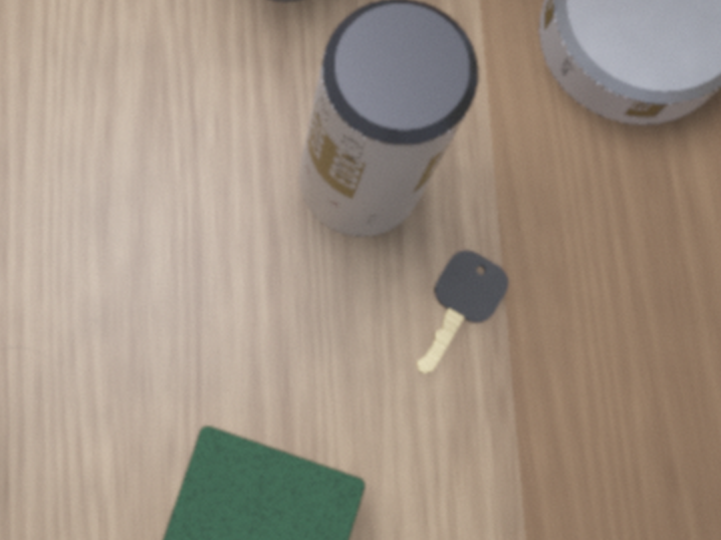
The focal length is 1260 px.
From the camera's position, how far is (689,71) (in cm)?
54.7

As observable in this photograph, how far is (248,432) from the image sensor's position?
52.8cm

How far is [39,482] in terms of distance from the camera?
0.51 meters

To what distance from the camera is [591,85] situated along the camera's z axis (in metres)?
0.55
